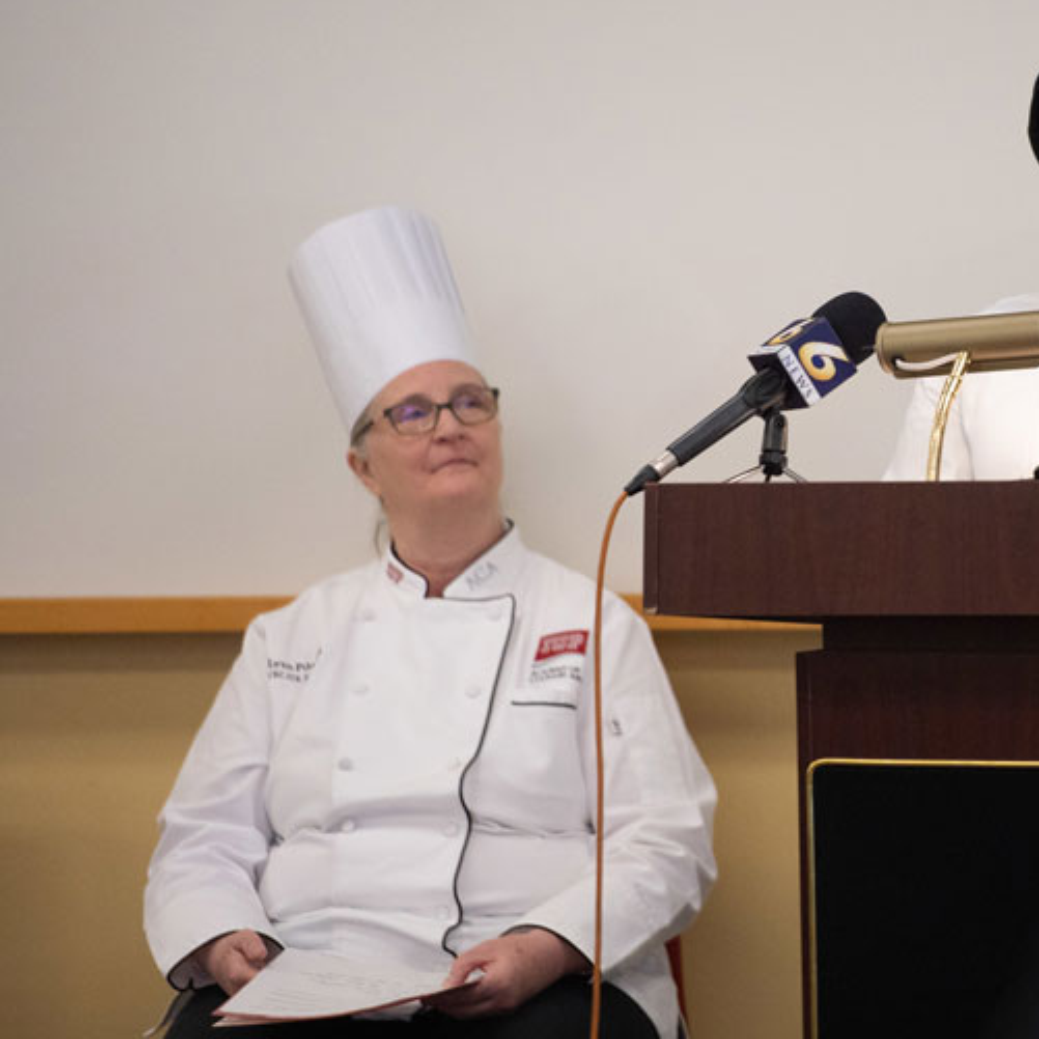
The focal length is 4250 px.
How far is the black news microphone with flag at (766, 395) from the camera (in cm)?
442.0
